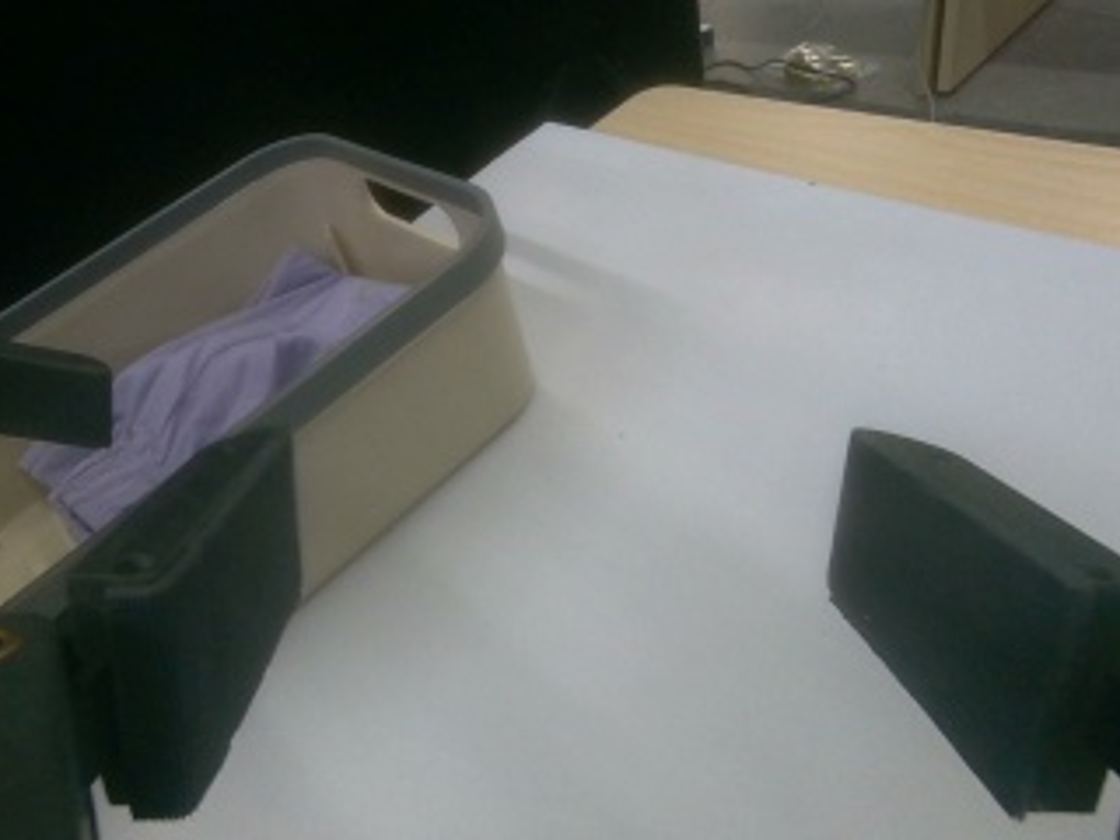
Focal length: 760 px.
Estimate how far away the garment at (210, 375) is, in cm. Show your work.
True size ≈ 18.7 cm
Edge pixels: (49, 497), (345, 273)
Size in the image = √((345 − 49)² + (497 − 273)²) = 371 px
Depth = focal length × true size / size in the image = 760 × 18.7 / 371 = 38.3 cm
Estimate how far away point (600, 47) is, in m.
1.16
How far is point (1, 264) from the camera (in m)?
0.76
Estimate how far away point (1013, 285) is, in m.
0.30
